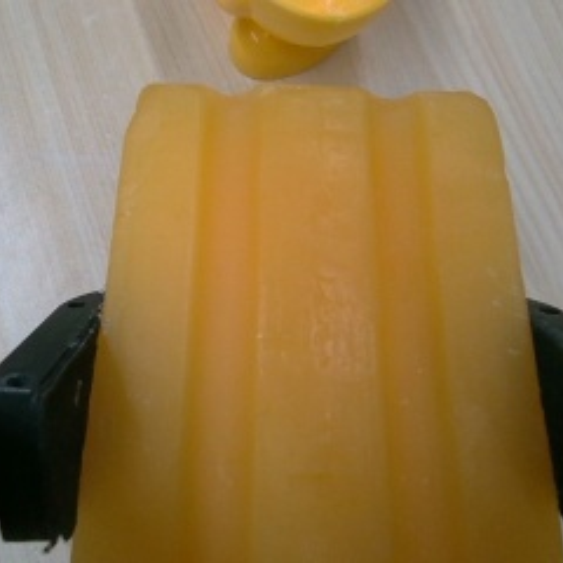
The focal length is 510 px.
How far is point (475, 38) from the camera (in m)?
0.21
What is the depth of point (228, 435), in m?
0.07
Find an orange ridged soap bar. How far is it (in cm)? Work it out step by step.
Pixel: (317, 430)
Opposite edges: (104, 324), (526, 324)
Span in pixels = 526 - 104 = 422 px
Physical span ~ 6.6 cm
Distance = focal length * physical span / span in pixels = 510 * 6.6 / 422 = 8.0 cm
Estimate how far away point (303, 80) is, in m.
0.20
